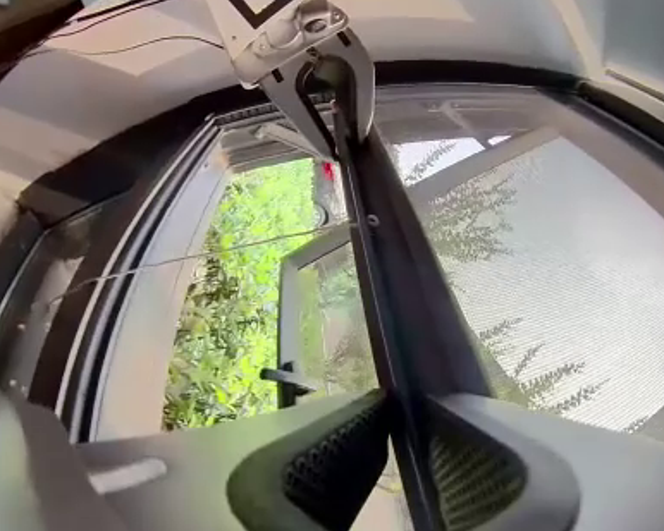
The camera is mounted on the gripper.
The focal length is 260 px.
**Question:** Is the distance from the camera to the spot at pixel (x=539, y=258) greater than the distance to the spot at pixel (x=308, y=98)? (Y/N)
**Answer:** Y.

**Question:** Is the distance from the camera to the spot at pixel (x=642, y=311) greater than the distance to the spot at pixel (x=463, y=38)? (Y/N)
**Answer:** N.

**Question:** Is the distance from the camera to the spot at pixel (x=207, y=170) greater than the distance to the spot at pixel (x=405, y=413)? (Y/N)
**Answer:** Y.

